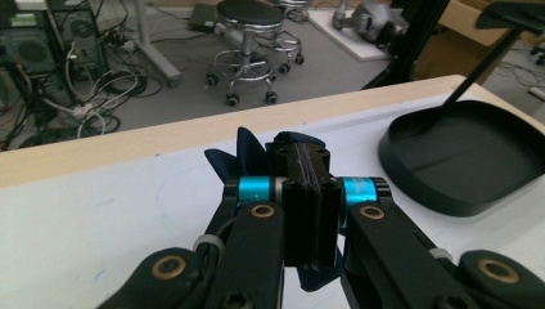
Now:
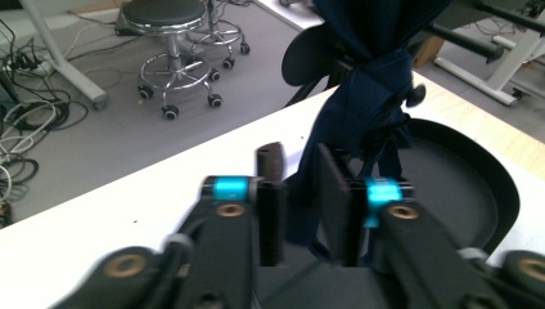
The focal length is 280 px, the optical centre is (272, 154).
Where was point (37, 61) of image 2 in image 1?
[125, 39]
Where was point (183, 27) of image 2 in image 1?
[262, 28]
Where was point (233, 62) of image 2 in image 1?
[289, 68]
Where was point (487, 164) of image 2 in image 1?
[532, 137]
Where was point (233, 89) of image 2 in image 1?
[286, 91]
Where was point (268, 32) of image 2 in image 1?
[320, 49]
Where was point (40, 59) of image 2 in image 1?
[127, 38]
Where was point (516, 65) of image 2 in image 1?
out of view
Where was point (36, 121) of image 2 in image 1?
[121, 87]
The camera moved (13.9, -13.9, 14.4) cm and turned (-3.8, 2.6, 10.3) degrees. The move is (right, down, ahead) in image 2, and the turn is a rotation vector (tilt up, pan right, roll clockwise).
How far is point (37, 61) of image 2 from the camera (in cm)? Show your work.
Same point in image 1: (125, 39)
Lens distortion: small
With the camera's turn undone = (125, 39) rotated by (3.8, -2.6, -10.3) degrees = (83, 45)
Parallax in x = 83 - 37 = 46 px
Pixels from centre = 83 - 272 = -189 px
Depth = (focal length * move right - pixels from centre * move ahead) / parallax = (280 * 13.9 - (-189) * 14.4) / 46 = (3892 - (-2721.6)) / 46 = 6613.6 / 46 = 143.8 cm
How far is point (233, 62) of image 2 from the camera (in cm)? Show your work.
Same point in image 1: (289, 68)
Lens distortion: small
With the camera's turn undone = (289, 68) rotated by (3.8, -2.6, -10.3) degrees = (259, 47)
Parallax in x = 259 - 233 = 26 px
Pixels from centre = 259 - 272 = -13 px
Depth = (focal length * move right - pixels from centre * move ahead) / parallax = (280 * 13.9 - (-13) * 14.4) / 26 = (3892 - (-187.2)) / 26 = 4079.2 / 26 = 156.9 cm
